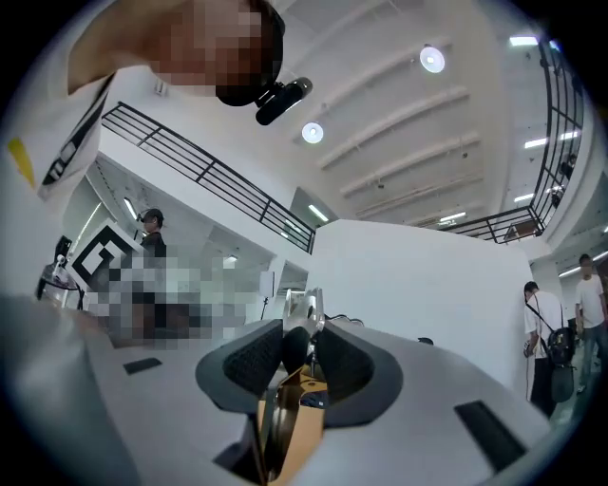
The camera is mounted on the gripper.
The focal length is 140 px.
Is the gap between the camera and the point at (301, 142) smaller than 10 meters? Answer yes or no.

Yes.

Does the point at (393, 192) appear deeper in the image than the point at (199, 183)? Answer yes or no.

Yes.

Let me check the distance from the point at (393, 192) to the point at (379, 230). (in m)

4.33 meters.

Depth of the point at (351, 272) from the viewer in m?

2.82 meters.

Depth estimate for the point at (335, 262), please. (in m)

3.26 meters.

